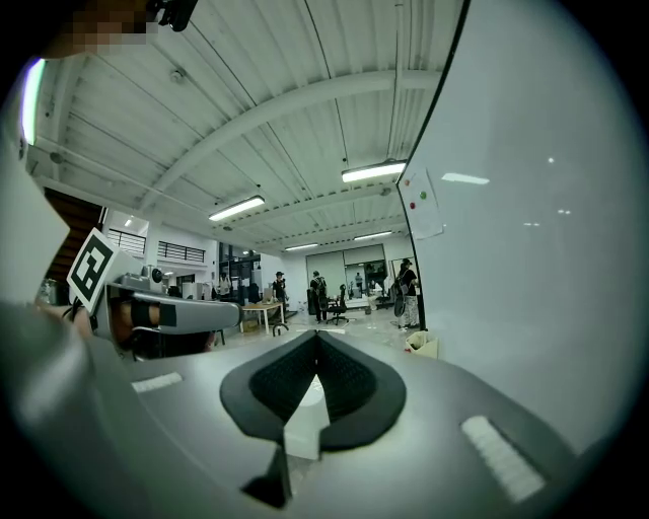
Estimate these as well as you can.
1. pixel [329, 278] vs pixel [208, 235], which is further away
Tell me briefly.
Between pixel [208, 235] and pixel [329, 278], the one that lies farther from the camera is pixel [329, 278].
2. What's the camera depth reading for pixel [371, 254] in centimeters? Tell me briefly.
Looking through the camera, pixel [371, 254] is about 462 cm away.
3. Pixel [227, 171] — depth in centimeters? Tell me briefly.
The camera sees pixel [227, 171] at a depth of 186 cm.
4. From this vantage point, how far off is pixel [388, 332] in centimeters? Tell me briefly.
From the viewpoint of this photo, pixel [388, 332] is 293 cm away.
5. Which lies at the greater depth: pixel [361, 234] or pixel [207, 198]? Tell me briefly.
Of the pair pixel [361, 234] and pixel [207, 198], the one farther out is pixel [361, 234].
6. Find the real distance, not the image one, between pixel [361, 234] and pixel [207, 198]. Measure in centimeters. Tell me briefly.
The distance of pixel [361, 234] from pixel [207, 198] is about 393 cm.
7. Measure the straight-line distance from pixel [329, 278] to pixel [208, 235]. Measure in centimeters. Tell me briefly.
Taking depth into account, pixel [329, 278] and pixel [208, 235] are 365 cm apart.
